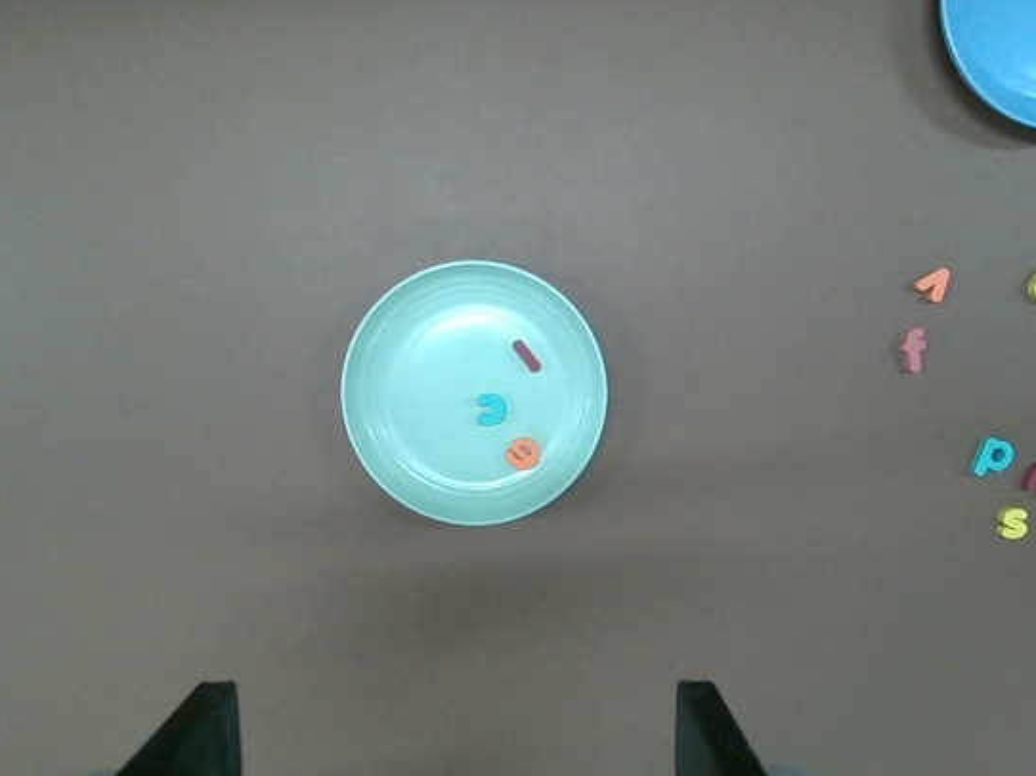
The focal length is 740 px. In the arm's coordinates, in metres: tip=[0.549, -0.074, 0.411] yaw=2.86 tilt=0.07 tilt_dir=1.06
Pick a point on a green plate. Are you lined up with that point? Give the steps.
Green plate: at (473, 388)
Going straight down, the gripper lands at: (501, 417)
Offset right in the image: about -0.022 m
Offset up in the image: about 0.022 m
Image right, in the arm's axes = (cos(yaw), sin(yaw)) = (cos(2.86), sin(2.86)) = (-0.961, 0.278)
Image up, in the arm's axes = (-sin(yaw), cos(yaw)) = (-0.278, -0.961)
Move = offset right * image right + offset up * image up = -0.022 * (-0.961, 0.278) + 0.022 * (-0.278, -0.961) = (0.015, -0.027) m
Goal = tip + move = (0.549, -0.074) + (0.015, -0.027) = (0.564, -0.101) m
Distance to move = sqrt(0.015^2 + (-0.027)^2) = 0.031 m
Lined up (within 0.02 m)? 0.031 >= 0.02, so no
